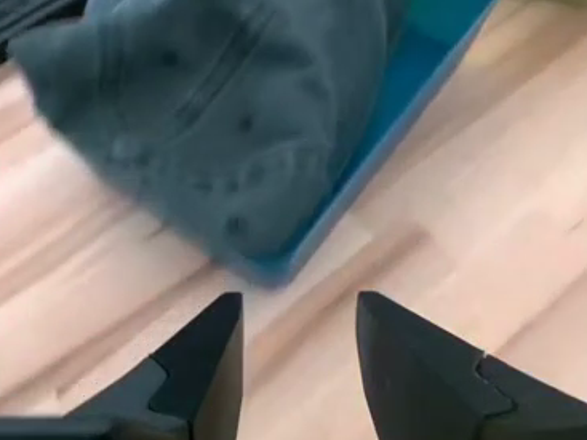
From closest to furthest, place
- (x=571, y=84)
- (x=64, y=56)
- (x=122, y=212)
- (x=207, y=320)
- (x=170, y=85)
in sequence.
(x=207, y=320) → (x=64, y=56) → (x=170, y=85) → (x=122, y=212) → (x=571, y=84)

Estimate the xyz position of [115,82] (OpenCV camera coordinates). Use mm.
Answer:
(-95, -73, 271)

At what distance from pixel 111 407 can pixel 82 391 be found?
0.261 metres

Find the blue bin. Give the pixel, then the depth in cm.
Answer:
[443, 16], 38.0 cm

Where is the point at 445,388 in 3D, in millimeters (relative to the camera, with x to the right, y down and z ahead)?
(19, 21, 67)

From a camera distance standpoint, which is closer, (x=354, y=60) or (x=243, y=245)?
(x=243, y=245)

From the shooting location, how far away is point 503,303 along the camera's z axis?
0.315 meters

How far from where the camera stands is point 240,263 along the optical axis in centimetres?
27.9

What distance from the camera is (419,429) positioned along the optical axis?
0.247 feet

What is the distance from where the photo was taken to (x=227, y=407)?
84 mm

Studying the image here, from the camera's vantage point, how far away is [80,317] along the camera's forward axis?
0.308m

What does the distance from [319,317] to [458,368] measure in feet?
0.793

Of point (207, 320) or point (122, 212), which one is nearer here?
point (207, 320)

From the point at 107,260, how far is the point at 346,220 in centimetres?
15.5

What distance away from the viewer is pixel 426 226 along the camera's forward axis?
33.6 centimetres

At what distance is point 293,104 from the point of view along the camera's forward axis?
0.271 metres

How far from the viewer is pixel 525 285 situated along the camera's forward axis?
1.048ft

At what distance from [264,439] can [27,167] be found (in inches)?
9.64
